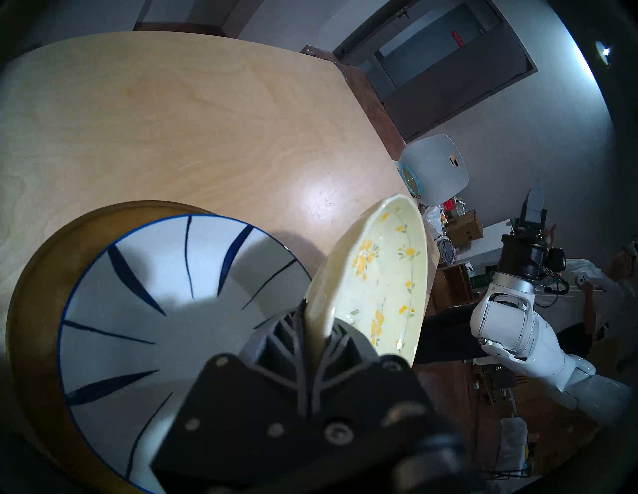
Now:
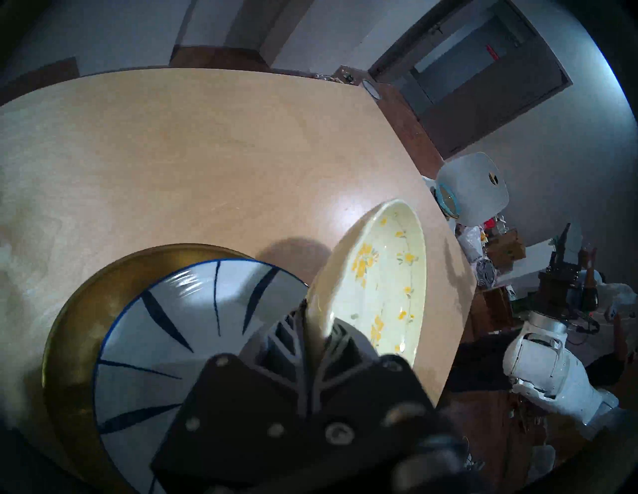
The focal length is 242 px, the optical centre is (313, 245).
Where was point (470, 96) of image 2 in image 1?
[433, 81]
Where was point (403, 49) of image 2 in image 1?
[369, 32]
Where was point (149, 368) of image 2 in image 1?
[118, 332]
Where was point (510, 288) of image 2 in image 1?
[468, 265]
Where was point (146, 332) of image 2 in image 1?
[114, 292]
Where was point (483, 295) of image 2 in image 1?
[443, 273]
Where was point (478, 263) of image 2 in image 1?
[438, 242]
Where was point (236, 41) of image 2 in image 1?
[199, 17]
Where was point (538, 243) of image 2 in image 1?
[495, 223]
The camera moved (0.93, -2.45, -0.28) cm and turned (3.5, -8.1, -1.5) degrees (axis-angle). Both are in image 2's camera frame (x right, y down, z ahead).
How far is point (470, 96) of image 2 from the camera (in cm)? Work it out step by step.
Same point in image 1: (433, 81)
Lens distortion: too large to triangulate
Depth ≈ 292.7 cm
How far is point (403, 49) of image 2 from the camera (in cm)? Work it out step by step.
Same point in image 1: (369, 32)
Lens distortion: too large to triangulate
Depth ≈ 278.6 cm
